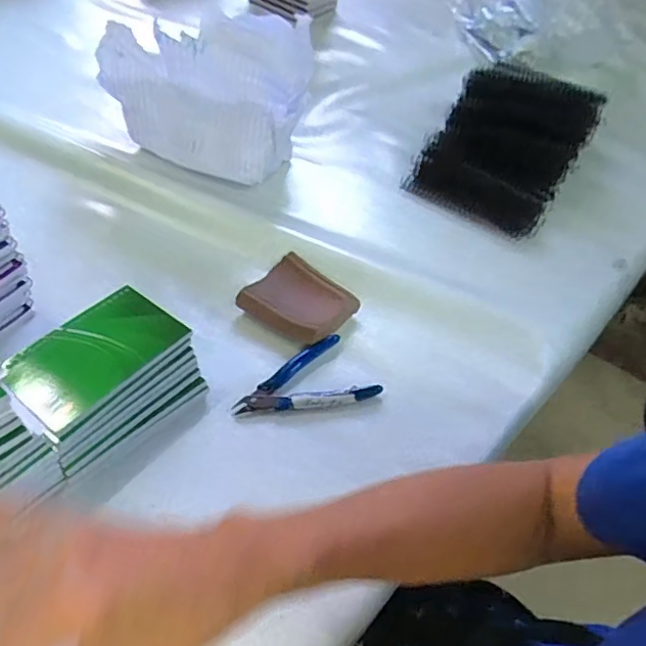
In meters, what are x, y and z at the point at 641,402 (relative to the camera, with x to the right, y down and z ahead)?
(0.935, 0.239, 1.777)

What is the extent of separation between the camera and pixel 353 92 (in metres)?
0.889

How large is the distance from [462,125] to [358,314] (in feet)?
1.057

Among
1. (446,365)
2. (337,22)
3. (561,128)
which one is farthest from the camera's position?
(337,22)

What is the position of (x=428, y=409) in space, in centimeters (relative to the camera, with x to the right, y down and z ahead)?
(8.9, 7.5, 49.7)

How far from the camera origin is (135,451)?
1.379 feet

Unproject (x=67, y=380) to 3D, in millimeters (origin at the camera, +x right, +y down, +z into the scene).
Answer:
(-194, 44, 421)

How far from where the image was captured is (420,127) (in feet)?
2.704

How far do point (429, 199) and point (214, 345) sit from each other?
1.137 feet

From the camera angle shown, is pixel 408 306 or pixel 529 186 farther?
pixel 529 186

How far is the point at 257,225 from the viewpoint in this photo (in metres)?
0.619

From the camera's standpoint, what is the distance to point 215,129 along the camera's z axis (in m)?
0.625

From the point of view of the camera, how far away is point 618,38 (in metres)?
0.977

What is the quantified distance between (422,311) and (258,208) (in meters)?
0.215

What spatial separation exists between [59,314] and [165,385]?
0.495ft

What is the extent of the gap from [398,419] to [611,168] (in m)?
0.520

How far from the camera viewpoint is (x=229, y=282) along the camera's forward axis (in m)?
0.573

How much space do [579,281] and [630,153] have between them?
283 millimetres

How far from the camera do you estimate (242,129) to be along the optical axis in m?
0.623

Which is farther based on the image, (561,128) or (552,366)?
(561,128)

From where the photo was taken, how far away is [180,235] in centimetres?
60.7

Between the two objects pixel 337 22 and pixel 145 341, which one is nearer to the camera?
pixel 145 341

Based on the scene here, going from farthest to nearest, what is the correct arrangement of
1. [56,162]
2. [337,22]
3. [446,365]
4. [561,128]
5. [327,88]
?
[337,22]
[327,88]
[561,128]
[56,162]
[446,365]
